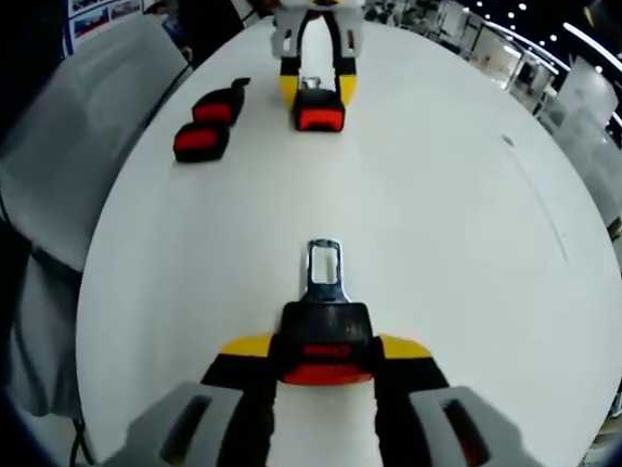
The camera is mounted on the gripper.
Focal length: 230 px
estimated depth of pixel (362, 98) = 280 millimeters
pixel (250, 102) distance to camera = 256 millimeters
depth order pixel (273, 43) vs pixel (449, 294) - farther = Pixel (273, 43)
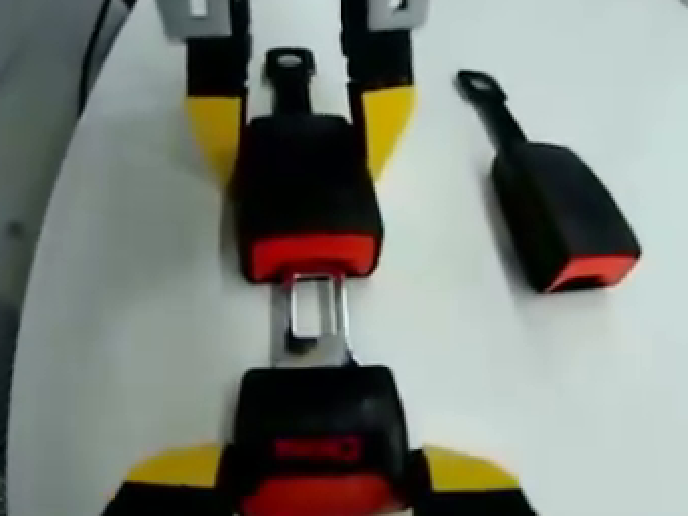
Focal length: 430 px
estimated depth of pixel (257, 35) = 250 millimeters
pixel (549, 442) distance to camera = 135 millimeters
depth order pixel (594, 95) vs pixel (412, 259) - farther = Pixel (594, 95)
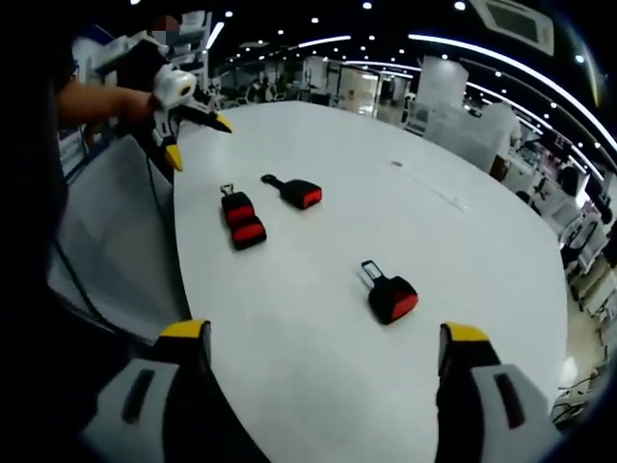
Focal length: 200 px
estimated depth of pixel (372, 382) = 163 millimeters
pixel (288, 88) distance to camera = 4304 millimeters
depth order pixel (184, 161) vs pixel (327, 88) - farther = Pixel (327, 88)
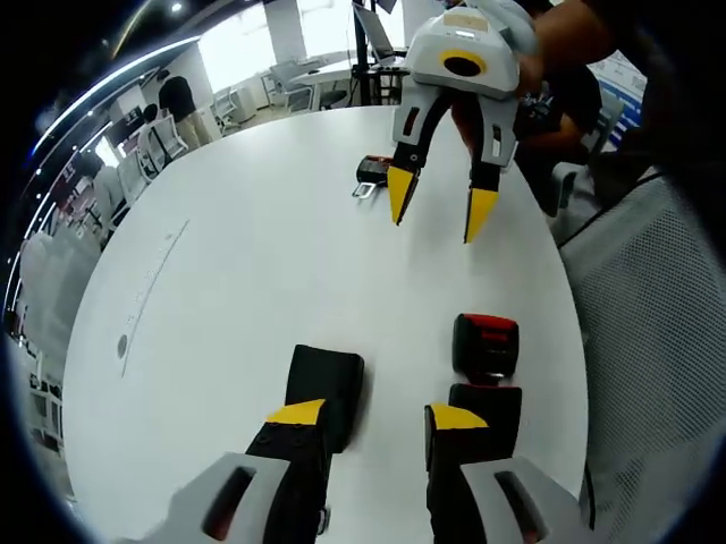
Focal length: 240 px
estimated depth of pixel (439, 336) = 189 millimeters
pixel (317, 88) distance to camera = 1356 millimeters
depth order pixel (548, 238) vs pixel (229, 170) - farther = Pixel (229, 170)
